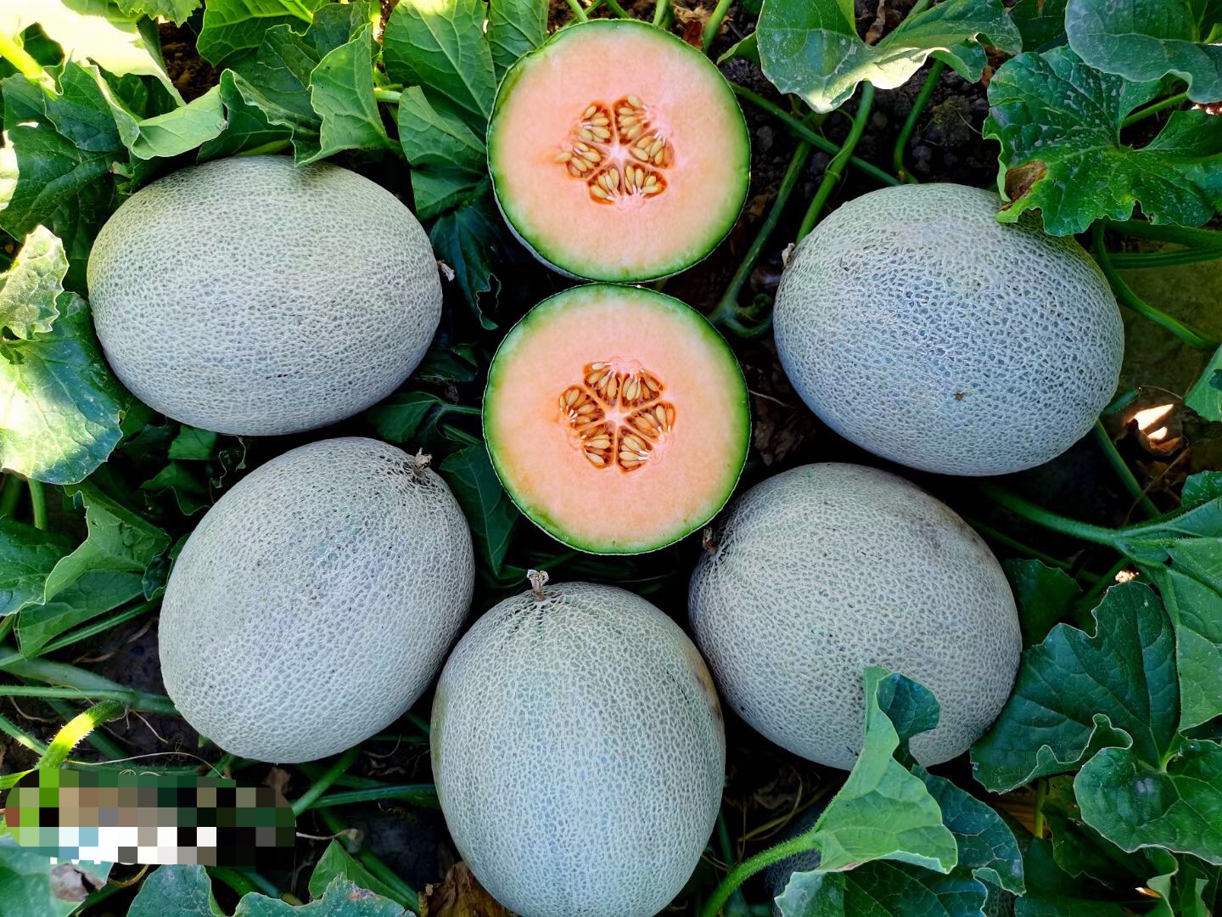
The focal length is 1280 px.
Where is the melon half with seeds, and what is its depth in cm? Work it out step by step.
Pixel: (616, 419)
Edges: (540, 303), (692, 531)
Size in pixels = √((692 - 540)² + (531 - 303)²) = 274 px
Real size ≈ 14.6 cm
Depth = focal length · real size / size in pixels = 1280 · 14.6 / 274 = 68.2 cm
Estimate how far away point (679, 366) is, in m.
0.682
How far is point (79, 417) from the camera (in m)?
0.689
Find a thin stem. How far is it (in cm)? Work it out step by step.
Pixel: (760, 239)
Edges: (716, 324), (807, 143)
Size in pixels = √((807 - 716)² + (324 - 143)²) = 203 px
Real size ≈ 12.4 cm
Depth = focal length · real size / size in pixels = 1280 · 12.4 / 203 = 78.2 cm
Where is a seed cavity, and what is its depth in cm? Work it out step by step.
Pixel: (619, 150)
Edges: (571, 128), (665, 177)
Size in pixels = √((665 - 571)² + (177 - 128)²) = 106 px
Real size ≈ 5.7 cm
Depth = focal length · real size / size in pixels = 1280 · 5.7 / 106 = 68.8 cm
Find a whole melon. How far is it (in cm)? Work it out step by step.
Pixel: (264, 294)
Edges: (91, 294), (440, 294)
Size in pixels = 440 - 91 = 349 px
Real size ≈ 18.6 cm
Depth = focal length · real size / size in pixels = 1280 · 18.6 / 349 = 68.2 cm
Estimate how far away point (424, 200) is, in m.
0.757
